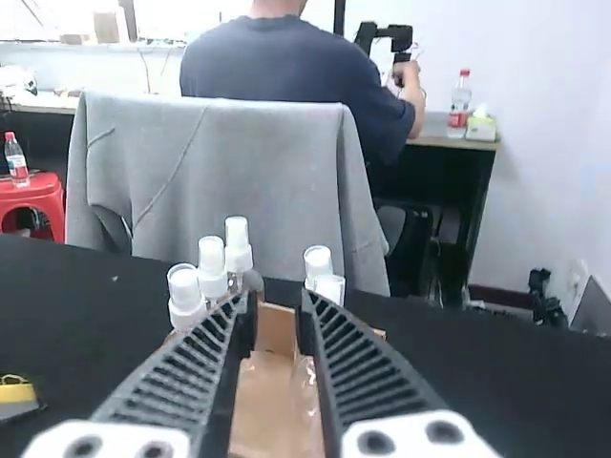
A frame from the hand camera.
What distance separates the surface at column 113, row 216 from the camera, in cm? 71.3 cm
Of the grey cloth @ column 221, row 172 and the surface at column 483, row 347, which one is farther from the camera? The grey cloth @ column 221, row 172
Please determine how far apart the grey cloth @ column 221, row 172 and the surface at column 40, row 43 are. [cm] 159.2 cm
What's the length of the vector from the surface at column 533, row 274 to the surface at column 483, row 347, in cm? 130.6 cm
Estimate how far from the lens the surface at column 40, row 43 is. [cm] 175.3 cm
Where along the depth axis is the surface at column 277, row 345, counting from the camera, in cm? 39.9 cm
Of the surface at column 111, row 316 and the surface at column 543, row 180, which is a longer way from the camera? The surface at column 543, row 180
